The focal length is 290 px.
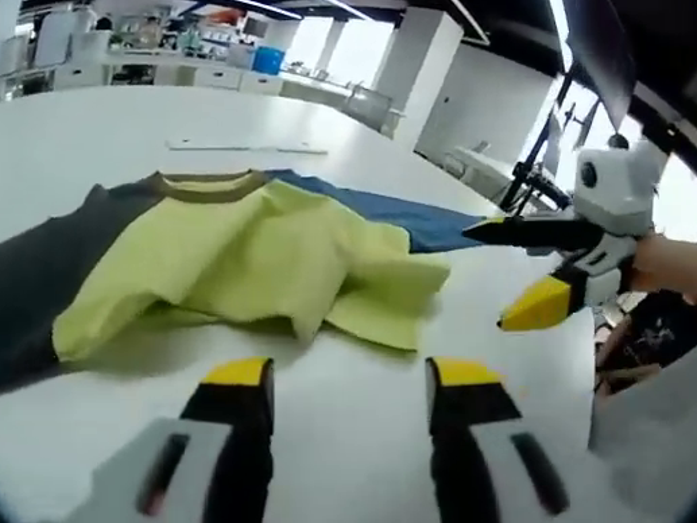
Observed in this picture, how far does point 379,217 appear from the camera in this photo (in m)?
0.35

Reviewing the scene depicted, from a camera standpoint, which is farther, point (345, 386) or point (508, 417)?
point (345, 386)

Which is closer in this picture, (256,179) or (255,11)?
(256,179)

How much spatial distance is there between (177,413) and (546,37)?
15.487ft

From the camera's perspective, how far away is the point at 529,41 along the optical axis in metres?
2.67

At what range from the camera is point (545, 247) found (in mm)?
201

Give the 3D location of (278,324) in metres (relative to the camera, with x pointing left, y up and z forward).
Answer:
(0.045, -0.041, 0.179)

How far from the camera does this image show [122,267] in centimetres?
14.8

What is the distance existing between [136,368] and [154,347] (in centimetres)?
1.8

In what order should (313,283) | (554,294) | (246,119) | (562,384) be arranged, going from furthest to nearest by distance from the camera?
(246,119) > (562,384) > (313,283) > (554,294)

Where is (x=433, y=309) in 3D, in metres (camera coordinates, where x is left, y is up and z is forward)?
(-0.077, -0.044, 0.249)

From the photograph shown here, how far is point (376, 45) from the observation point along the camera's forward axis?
452.0cm

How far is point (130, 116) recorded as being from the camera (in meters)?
0.36

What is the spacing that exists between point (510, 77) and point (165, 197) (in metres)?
5.46

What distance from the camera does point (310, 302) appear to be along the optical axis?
17.9 cm

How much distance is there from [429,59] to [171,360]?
472.1 cm

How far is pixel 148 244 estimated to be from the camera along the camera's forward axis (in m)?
0.17

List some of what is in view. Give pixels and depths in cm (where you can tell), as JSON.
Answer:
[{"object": "bare white tabletop", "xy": [66, 147]}, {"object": "blue sleeve", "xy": [376, 208], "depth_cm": 37.7}, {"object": "brown collar band", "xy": [208, 181]}]
